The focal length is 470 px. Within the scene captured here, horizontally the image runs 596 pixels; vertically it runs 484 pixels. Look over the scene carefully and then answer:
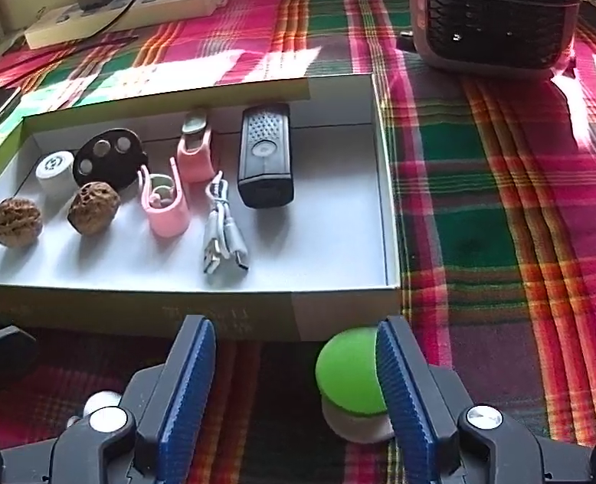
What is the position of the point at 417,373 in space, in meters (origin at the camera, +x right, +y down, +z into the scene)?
(0.025, 0.028, 0.095)

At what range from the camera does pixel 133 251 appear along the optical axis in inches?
9.12

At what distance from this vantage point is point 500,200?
0.737 ft

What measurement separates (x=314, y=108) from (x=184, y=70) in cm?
15.2

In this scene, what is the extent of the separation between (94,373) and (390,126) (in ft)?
0.698

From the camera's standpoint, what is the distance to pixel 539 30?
254mm

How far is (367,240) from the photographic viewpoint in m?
0.217

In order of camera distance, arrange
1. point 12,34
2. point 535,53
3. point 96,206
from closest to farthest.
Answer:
point 96,206 < point 535,53 < point 12,34

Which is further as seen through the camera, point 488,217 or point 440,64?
point 440,64

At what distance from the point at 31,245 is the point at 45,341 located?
7.1cm

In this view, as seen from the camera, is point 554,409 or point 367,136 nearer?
point 554,409

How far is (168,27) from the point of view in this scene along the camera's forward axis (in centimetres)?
44.3

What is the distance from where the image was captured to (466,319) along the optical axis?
184mm

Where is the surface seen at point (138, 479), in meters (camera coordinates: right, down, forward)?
(-0.027, 0.041, 0.070)

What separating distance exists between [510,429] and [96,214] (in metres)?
0.214

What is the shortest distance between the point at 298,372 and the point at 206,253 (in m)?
0.072

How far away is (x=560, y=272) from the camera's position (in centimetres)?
19.1

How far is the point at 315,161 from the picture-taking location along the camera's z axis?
258mm

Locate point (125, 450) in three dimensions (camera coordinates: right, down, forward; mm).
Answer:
(-31, 38, 75)

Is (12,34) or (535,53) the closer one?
(535,53)

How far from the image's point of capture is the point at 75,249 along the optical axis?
0.779ft

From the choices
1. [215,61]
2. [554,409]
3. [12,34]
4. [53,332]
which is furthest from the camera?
[12,34]

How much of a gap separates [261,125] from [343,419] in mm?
159
